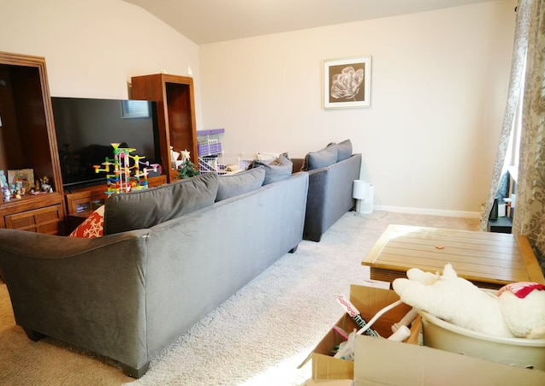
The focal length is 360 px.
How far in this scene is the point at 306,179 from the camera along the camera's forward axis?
10.9ft

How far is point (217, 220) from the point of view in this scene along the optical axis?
215 cm

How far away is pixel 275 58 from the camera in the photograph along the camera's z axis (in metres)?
5.11

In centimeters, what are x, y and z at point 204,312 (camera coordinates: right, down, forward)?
(-40, 72, 217)

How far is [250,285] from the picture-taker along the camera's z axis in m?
2.73

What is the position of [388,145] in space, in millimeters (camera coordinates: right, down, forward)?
(1479, -598, 4615)

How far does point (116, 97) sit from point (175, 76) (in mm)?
766

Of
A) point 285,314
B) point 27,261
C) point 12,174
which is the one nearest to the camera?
point 27,261

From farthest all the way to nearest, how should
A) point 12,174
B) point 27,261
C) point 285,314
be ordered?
1. point 12,174
2. point 285,314
3. point 27,261

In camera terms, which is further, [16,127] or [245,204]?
[16,127]

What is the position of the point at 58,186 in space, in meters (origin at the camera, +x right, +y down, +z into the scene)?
(-1.98, -0.06, 3.36)

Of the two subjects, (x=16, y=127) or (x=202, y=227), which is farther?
(x=16, y=127)

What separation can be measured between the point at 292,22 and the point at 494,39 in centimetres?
237

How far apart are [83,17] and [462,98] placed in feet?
14.2

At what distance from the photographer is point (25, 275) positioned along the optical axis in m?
1.93

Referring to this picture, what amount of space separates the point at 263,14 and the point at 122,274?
4.02 m

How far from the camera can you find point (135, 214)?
172cm

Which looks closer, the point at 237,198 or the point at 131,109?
the point at 237,198

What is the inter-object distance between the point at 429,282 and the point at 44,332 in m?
2.04

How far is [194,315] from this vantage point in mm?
2069

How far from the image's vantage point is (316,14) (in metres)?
4.48

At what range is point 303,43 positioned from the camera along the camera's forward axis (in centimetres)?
490

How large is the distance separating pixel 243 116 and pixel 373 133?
1971mm
